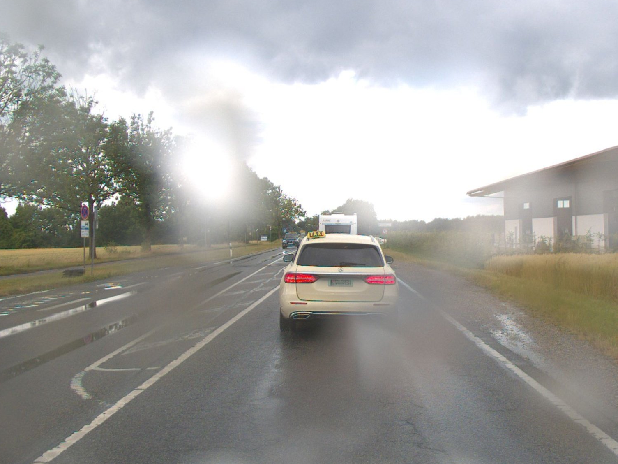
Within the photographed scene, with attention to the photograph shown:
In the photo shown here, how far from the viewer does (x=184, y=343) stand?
9238mm

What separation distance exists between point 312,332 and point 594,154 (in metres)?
43.8

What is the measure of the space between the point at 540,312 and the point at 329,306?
5.80m

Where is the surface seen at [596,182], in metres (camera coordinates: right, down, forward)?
(26.61, -4.41, 60.02)

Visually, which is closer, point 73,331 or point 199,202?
point 73,331

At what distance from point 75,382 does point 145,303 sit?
8.41 meters

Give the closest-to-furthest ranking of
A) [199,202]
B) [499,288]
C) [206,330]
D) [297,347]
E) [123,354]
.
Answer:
1. [123,354]
2. [297,347]
3. [206,330]
4. [499,288]
5. [199,202]

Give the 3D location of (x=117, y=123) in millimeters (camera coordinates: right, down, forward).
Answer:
(-13804, -7439, 48815)

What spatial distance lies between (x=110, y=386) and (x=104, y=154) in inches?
1910

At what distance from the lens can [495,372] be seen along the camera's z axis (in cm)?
725

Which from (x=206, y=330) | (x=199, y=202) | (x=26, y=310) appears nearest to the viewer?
(x=206, y=330)

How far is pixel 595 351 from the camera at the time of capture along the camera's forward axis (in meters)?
8.37

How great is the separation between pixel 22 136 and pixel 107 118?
55.4 ft

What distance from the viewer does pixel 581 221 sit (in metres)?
64.0

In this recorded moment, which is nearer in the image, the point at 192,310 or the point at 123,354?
the point at 123,354

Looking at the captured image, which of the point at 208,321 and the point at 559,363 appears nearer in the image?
the point at 559,363

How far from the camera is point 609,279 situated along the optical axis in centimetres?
1724

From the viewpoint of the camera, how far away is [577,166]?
5905 cm

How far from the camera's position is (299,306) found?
30.5 ft

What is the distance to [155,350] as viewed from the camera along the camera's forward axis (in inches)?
344

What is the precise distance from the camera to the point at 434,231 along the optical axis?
176 feet

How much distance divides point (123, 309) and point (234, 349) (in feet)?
19.2

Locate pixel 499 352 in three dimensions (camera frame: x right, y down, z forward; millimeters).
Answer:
(2457, 1485, 8448)
